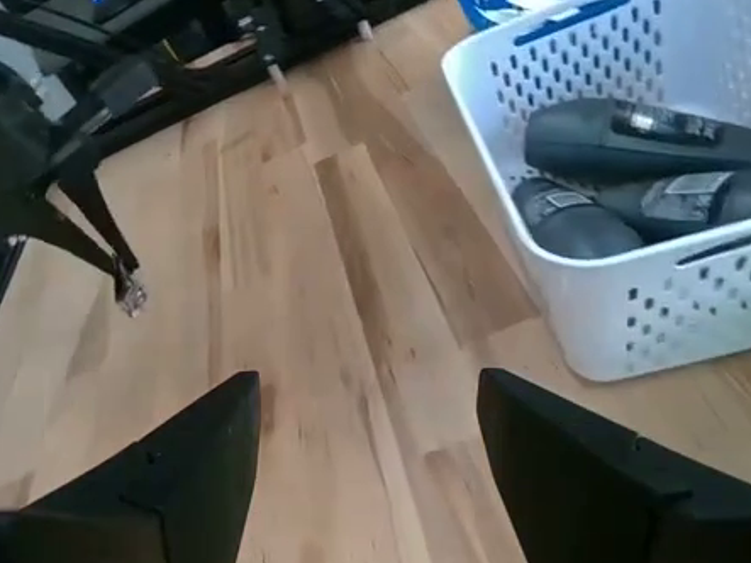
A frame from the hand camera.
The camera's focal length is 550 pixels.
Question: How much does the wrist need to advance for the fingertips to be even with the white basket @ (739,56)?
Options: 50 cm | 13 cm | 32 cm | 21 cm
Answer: 21 cm

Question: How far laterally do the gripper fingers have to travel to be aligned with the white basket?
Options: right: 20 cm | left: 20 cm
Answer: right: 20 cm

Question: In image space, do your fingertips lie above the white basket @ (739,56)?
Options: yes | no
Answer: no

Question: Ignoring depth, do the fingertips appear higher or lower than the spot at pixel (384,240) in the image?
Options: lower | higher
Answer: lower

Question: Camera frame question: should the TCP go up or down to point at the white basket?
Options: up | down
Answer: up

